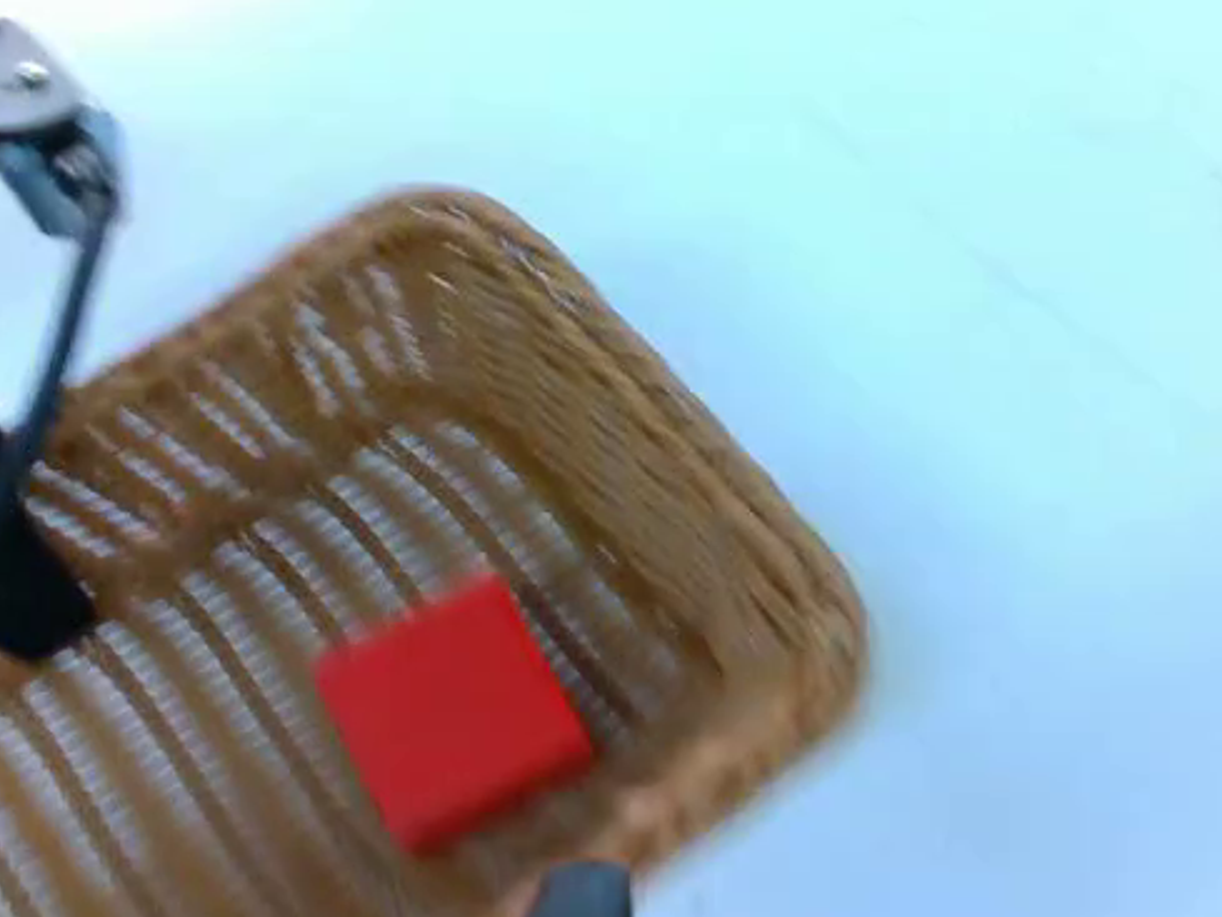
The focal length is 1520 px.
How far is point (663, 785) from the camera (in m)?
0.373
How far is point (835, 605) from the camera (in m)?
0.394
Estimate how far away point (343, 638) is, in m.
0.502
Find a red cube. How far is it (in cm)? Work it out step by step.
Location: (456, 718)
Edge pixels: (402, 621), (502, 811)
Apparent size = √((502 − 402)² + (811 − 621)²) = 215 px
Physical size ≈ 6.2 cm
Depth = focal length × physical size / apparent size = 1520 × 6.2 / 215 = 43.8 cm
